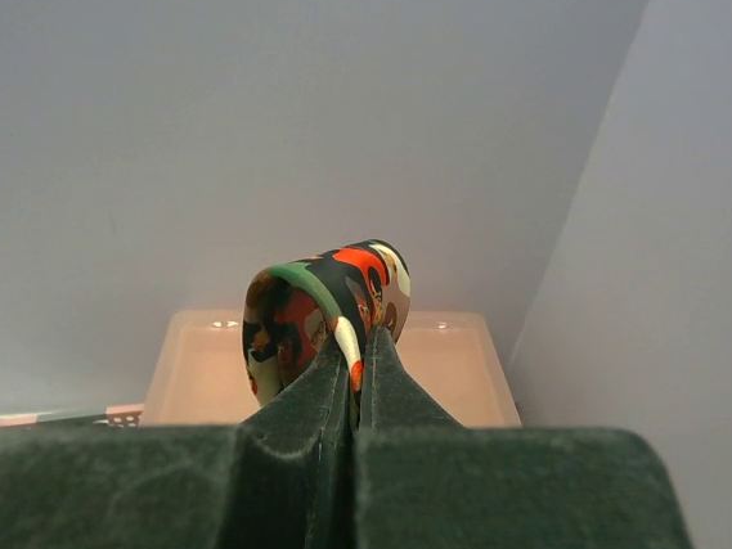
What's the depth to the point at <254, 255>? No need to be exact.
0.60 meters, roughly.
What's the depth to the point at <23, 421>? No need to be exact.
0.72 meters, roughly.
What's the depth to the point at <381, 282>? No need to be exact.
0.16 meters, roughly.
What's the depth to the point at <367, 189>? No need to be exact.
0.55 meters, roughly.
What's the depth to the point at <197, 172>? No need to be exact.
0.52 meters, roughly.
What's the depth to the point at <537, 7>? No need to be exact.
0.44 meters, roughly.
